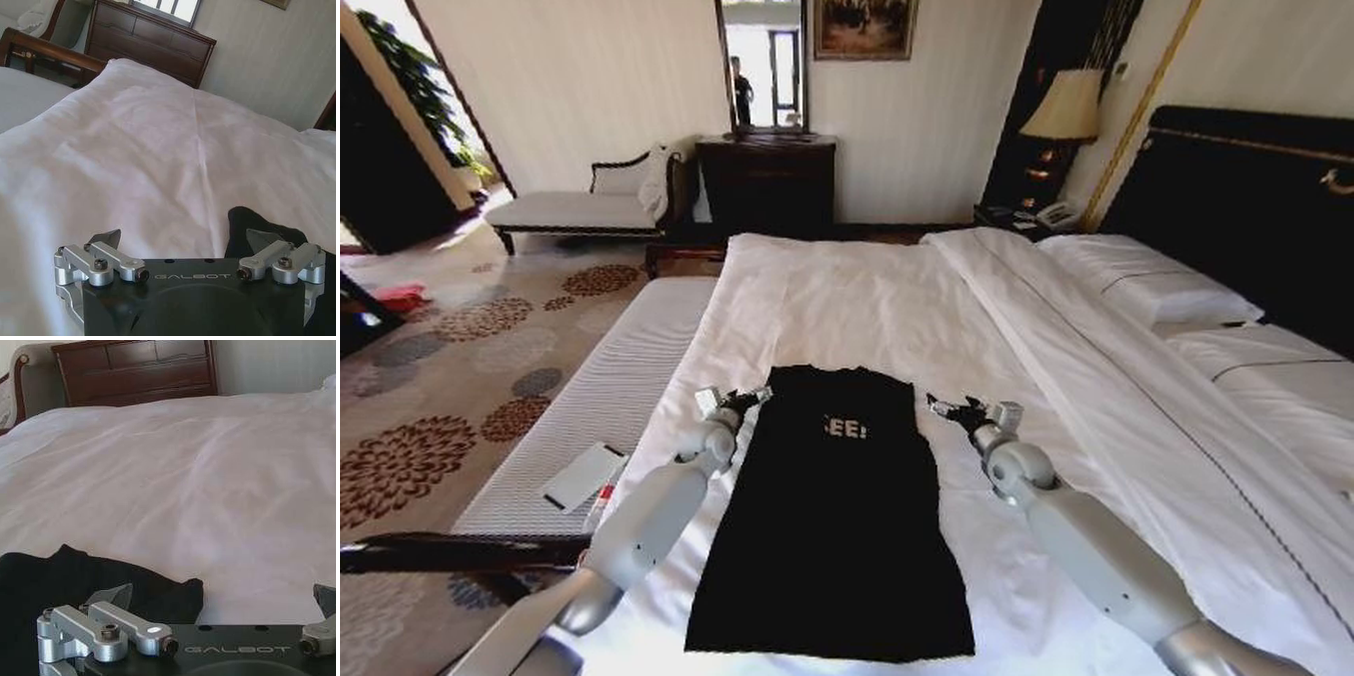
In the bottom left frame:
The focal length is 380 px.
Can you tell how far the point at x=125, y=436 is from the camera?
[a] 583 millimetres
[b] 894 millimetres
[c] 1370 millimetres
b
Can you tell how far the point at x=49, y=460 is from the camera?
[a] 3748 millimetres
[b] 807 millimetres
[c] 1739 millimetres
b
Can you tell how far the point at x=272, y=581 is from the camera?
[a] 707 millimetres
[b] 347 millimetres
b
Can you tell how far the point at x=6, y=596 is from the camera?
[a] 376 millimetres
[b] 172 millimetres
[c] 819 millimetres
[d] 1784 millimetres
a
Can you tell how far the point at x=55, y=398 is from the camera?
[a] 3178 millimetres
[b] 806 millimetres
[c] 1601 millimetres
a
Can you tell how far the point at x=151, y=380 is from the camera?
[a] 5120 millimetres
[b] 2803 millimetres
b
